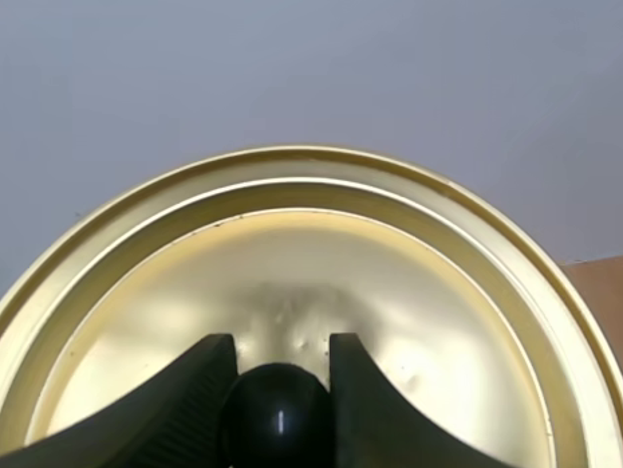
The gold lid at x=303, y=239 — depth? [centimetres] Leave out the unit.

15.3

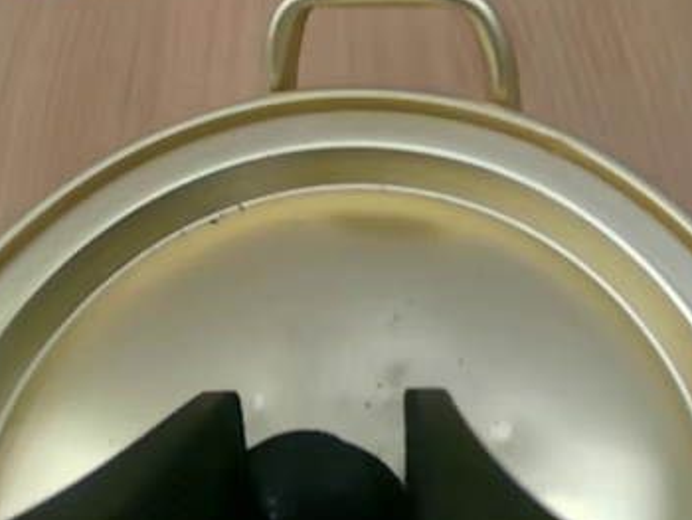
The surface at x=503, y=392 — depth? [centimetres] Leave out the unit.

13.8

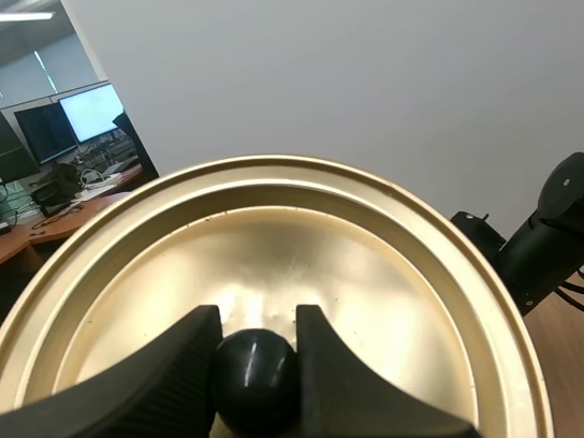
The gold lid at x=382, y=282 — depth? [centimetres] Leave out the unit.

15.0

